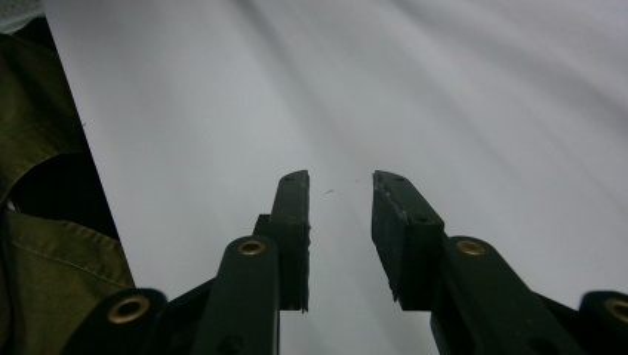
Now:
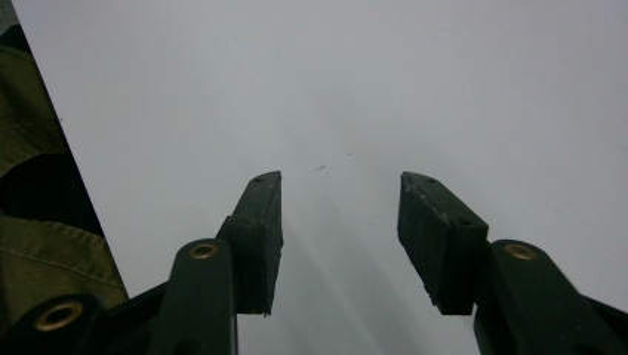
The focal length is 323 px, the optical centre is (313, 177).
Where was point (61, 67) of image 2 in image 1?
[85, 73]
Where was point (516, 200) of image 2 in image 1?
[515, 240]
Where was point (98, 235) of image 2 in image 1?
[108, 236]
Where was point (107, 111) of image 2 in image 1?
[127, 121]
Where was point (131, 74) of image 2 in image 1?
[152, 86]
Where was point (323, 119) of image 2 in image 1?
[336, 145]
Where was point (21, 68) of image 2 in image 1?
[43, 65]
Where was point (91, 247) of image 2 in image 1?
[101, 248]
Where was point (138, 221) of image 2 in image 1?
[153, 232]
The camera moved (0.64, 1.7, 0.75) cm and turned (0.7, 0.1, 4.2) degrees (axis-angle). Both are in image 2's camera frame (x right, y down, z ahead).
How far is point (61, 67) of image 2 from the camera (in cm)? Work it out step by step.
Same point in image 1: (85, 73)
Lens distortion: small
Without the rotation = (85, 73) rotated by (-0.7, -0.1, -4.2) degrees = (78, 94)
Parallax in y = 94 - 67 = 27 px
Pixels from centre = 94 - 177 = -83 px
Depth = (focal length * move down - pixels from centre * move ahead) / parallax = (323 * 1.7 - (-83) * 0.75) / 27 = (549.1 - (-62.25)) / 27 = 611.35 / 27 = 22.6 cm
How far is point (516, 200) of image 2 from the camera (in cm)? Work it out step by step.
Same point in image 1: (515, 240)
Lens distortion: small
Without the rotation = (515, 240) rotated by (-0.7, -0.1, -4.2) degrees = (519, 229)
Parallax in y = 229 - 200 = 29 px
Pixels from centre = 229 - 177 = 52 px
Depth = (focal length * move down - pixels from centre * move ahead) / parallax = (323 * 1.7 - 52 * 0.75) / 29 = (549.1 - 39) / 29 = 510.1 / 29 = 17.6 cm
